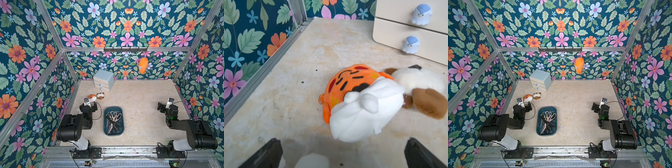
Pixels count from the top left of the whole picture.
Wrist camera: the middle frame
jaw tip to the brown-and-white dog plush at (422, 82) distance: 142 millimeters
